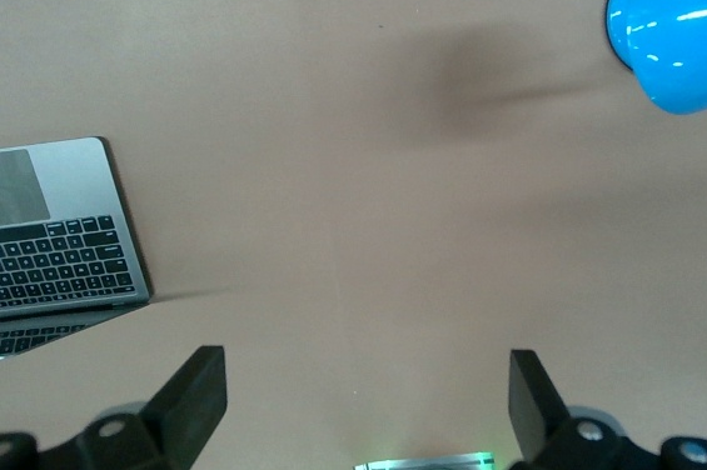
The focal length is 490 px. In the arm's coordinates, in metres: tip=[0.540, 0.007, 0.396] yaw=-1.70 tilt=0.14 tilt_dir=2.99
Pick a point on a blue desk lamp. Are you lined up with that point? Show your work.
Blue desk lamp: at (701, 20)
Spot straight below the gripper: (391, 147)
Offset right in the image ~ 0.190 m
Offset up in the image ~ 0.120 m
Image right, in the arm's axes = (cos(yaw), sin(yaw)) = (cos(-1.70), sin(-1.70)) = (-0.129, -0.992)
Image up, in the arm's axes = (-sin(yaw), cos(yaw)) = (0.992, -0.129)
Move = offset right * image right + offset up * image up = 0.190 * (-0.129, -0.992) + 0.120 * (0.992, -0.129) = (0.095, -0.204) m
Target = tip + move = (0.540, 0.007) + (0.095, -0.204) = (0.635, -0.197) m
Distance to move = sqrt(0.095**2 + (-0.204)**2) = 0.225 m
Lined up (within 0.02 m)? 0.225 >= 0.02, so no
